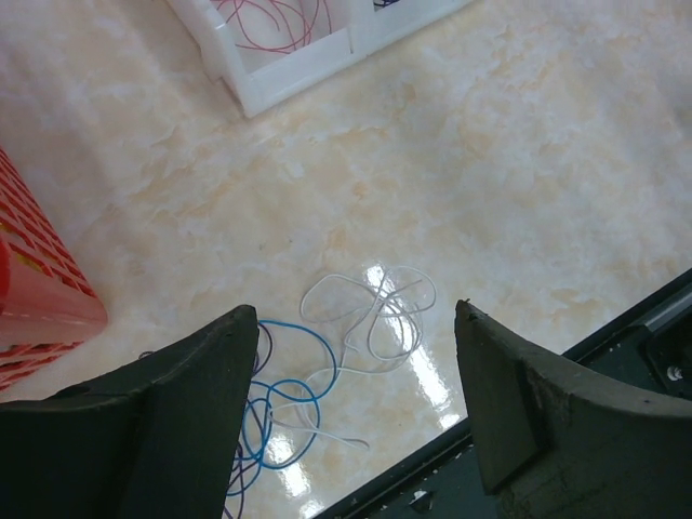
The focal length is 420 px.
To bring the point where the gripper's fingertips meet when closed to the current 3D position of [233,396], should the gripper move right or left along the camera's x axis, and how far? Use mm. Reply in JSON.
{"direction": "left", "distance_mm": 35}

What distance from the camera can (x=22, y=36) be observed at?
1.052 ft

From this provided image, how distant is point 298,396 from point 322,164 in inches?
7.39

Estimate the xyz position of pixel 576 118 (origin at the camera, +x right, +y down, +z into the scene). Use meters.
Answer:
(0.234, -0.147, 0.435)

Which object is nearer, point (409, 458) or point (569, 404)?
point (569, 404)

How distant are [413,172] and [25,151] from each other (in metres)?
0.302

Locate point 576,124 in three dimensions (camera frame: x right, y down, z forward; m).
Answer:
(0.233, -0.140, 0.433)

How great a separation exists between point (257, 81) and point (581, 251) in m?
0.328

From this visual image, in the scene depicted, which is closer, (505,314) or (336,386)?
(336,386)

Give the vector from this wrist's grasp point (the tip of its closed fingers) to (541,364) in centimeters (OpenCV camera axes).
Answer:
(4.0, 0.3, -5.9)

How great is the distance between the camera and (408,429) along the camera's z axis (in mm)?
329

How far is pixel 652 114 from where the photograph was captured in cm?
46.2

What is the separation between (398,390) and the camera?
1.095 ft

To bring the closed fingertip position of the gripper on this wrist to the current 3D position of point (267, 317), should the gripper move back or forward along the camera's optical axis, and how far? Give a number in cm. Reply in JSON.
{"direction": "forward", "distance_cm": 17.2}

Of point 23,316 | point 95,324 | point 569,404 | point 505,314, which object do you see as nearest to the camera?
point 569,404

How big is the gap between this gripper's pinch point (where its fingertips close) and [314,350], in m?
0.185

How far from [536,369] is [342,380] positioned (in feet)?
0.830

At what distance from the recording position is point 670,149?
1.501ft

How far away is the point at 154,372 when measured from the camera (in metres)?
0.086

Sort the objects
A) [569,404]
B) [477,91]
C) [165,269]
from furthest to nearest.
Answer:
[477,91]
[165,269]
[569,404]

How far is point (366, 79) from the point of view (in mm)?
384

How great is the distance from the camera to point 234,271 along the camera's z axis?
1.058 ft

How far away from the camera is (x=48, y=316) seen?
17.0cm

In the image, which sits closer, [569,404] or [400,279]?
[569,404]

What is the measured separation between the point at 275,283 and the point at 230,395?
21.2cm

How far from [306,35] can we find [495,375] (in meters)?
0.362

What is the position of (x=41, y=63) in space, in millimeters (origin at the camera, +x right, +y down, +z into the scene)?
(-237, -151, 320)
